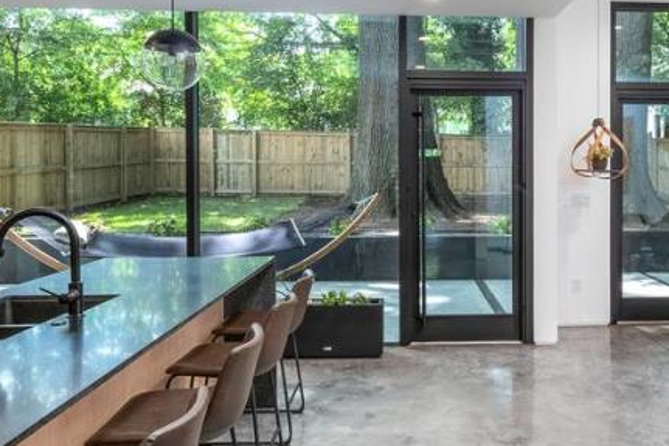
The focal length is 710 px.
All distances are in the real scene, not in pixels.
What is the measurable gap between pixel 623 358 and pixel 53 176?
13.6ft

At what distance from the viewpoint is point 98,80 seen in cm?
523

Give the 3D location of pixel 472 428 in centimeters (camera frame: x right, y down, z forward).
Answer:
(70, 101, 351)

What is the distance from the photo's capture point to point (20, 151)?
5371mm

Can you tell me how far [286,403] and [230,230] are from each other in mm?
1824

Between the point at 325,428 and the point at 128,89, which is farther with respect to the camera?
the point at 128,89

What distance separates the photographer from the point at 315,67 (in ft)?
16.8

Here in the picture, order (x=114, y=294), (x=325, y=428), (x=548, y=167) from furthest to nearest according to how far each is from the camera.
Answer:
(x=548, y=167), (x=325, y=428), (x=114, y=294)

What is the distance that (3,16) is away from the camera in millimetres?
5301

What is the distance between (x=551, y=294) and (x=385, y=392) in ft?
5.16

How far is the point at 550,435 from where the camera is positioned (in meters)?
3.35

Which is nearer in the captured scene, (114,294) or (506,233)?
(114,294)

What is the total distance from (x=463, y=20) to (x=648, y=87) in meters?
1.62

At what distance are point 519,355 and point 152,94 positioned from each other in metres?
3.16

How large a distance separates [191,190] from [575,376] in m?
2.93

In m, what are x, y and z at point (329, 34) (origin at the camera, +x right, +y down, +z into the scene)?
(-0.01, -1.36, 5.09)

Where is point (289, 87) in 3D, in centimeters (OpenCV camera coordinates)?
(-29, -98, 514)

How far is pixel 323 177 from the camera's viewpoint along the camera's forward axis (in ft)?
17.1

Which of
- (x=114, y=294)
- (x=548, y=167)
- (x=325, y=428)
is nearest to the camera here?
(x=114, y=294)

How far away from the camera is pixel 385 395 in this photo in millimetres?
4086

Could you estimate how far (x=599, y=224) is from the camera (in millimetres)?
5296

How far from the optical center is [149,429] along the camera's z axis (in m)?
2.19
